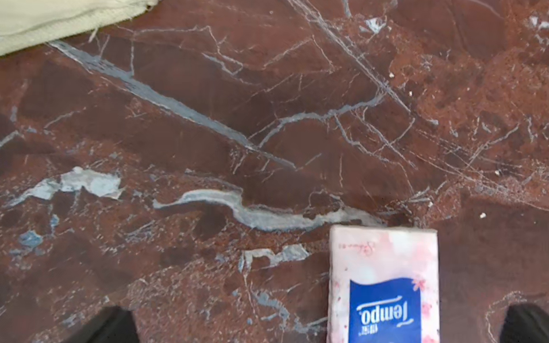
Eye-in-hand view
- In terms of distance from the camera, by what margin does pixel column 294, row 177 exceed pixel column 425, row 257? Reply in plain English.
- Taking pixel column 425, row 257 as the reference, pixel column 294, row 177 is farther away by 3.5 cm.
